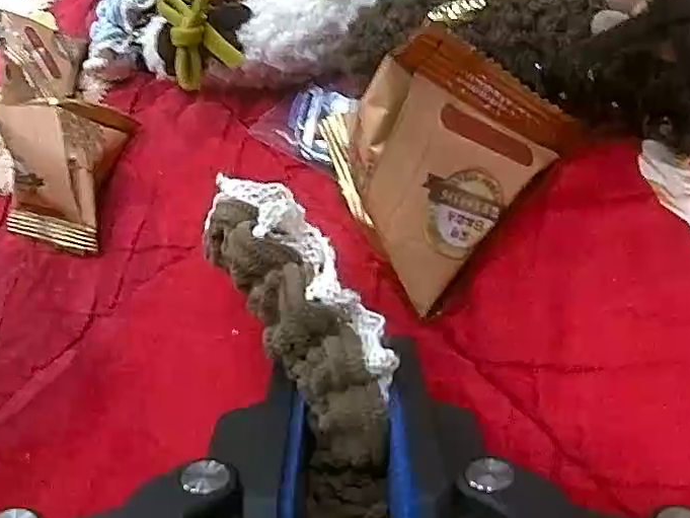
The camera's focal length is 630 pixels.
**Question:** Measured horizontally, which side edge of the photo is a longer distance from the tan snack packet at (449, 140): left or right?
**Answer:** left

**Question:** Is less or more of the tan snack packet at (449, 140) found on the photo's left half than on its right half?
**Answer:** less

